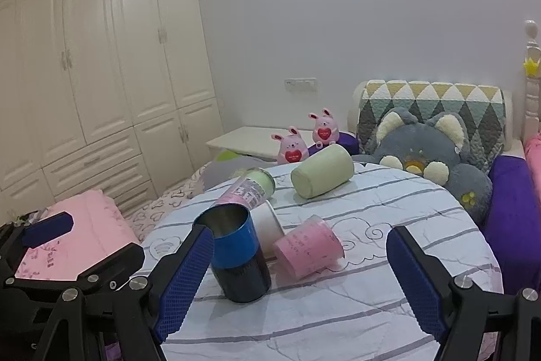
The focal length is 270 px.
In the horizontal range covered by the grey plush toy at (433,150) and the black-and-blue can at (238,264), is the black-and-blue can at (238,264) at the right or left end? left
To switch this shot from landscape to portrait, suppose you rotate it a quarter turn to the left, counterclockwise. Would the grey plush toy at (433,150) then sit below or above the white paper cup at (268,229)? above
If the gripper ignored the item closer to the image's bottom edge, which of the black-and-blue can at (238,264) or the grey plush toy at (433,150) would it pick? the grey plush toy
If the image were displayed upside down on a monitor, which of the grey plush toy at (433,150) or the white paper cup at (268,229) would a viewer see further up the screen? the white paper cup
